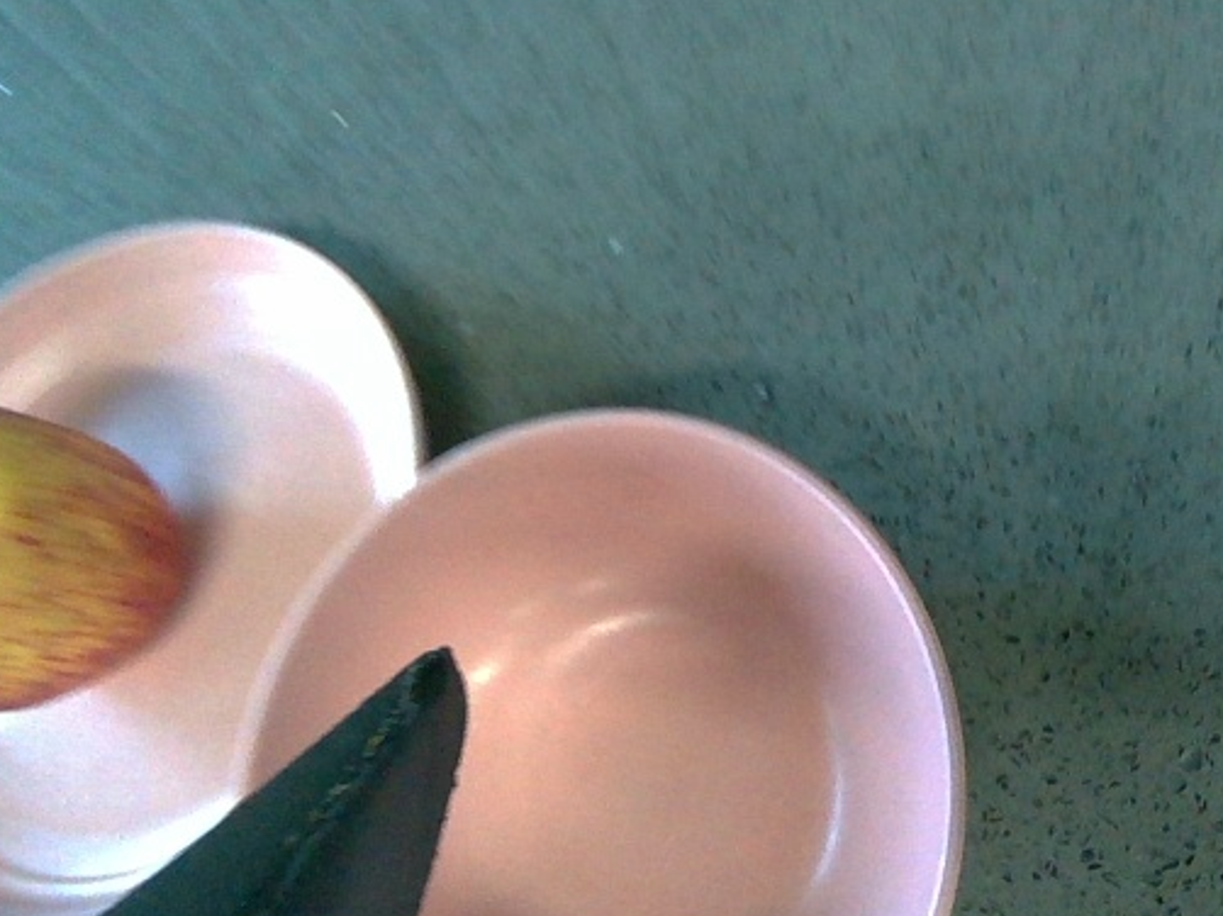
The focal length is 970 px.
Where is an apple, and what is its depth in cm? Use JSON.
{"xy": [49, 566], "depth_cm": 22.2}
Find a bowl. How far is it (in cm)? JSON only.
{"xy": [620, 710], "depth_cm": 22.9}
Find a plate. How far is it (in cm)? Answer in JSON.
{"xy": [210, 342], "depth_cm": 30.0}
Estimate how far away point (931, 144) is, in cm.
26.9
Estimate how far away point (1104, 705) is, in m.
0.207
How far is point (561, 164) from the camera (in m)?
0.303
